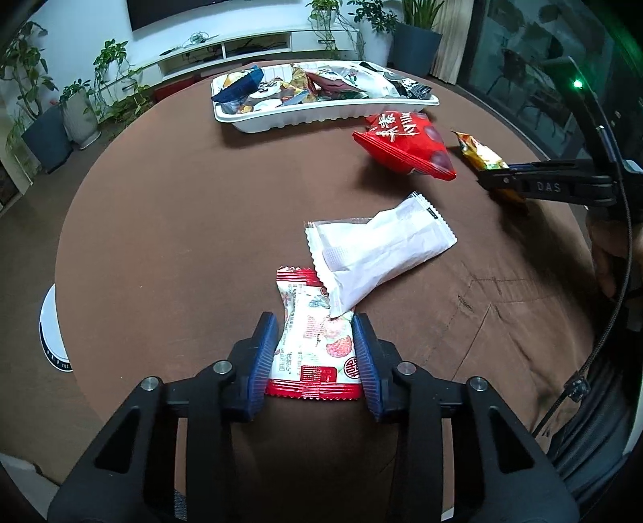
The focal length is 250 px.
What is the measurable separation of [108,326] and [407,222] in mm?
242

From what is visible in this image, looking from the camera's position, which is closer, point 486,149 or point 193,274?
point 193,274

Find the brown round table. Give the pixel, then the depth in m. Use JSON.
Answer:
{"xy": [181, 225], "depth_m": 0.188}

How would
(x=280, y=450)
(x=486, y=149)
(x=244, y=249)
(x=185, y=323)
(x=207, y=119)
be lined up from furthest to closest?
(x=207, y=119) > (x=486, y=149) > (x=244, y=249) > (x=185, y=323) > (x=280, y=450)

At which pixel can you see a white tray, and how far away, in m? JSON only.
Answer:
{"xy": [321, 112], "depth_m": 0.245}

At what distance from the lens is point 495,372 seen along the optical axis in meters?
0.123

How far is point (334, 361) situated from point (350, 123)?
0.259 metres

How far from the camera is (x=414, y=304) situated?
0.497 feet

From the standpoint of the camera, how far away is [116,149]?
0.280 meters

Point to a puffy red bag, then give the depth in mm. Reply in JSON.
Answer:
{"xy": [406, 145], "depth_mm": 172}

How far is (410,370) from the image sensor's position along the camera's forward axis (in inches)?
3.24

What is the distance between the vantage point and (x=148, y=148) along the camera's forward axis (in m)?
0.266

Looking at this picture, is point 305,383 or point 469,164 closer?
point 305,383

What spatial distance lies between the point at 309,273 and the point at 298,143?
158mm

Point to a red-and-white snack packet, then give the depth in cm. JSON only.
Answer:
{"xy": [311, 342], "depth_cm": 12.9}

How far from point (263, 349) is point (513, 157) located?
403 mm

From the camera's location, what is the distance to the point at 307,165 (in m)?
0.223

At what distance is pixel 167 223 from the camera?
0.622 feet

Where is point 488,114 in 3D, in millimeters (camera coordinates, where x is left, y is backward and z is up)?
(-340, -332, 278)

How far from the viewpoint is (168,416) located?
0.061 meters

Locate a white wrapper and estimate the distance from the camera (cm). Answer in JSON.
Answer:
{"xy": [377, 253], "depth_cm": 15.1}

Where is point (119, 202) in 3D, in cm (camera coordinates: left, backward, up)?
(21.6, -21.0, 6.3)
